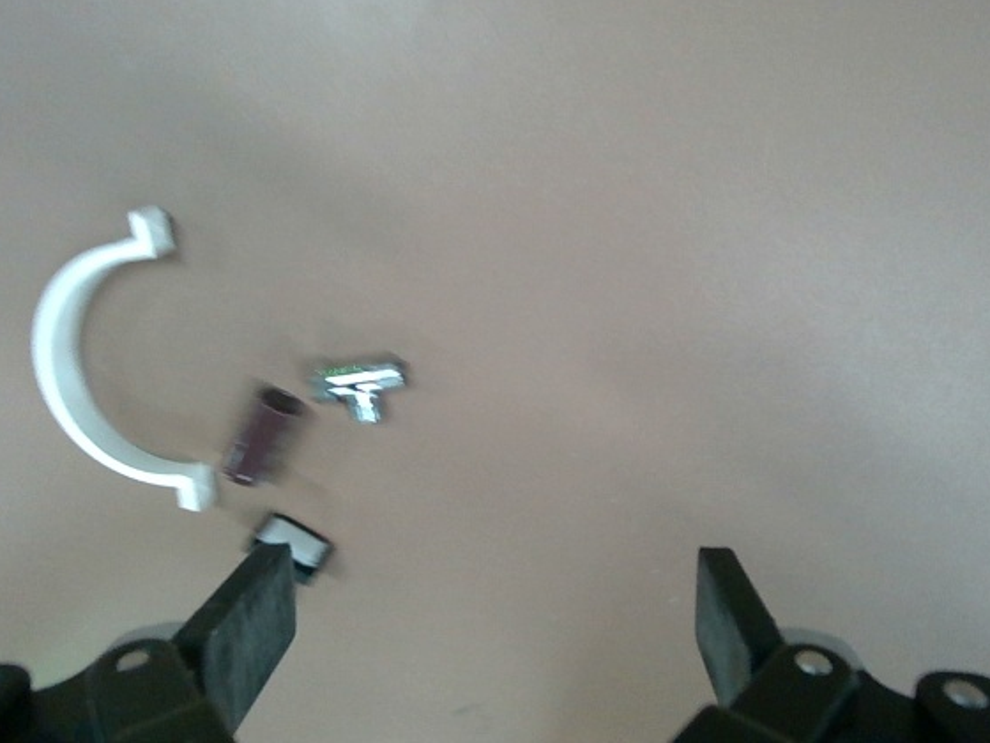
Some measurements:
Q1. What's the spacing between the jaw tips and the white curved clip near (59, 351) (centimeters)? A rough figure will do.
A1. It measures 42 cm.

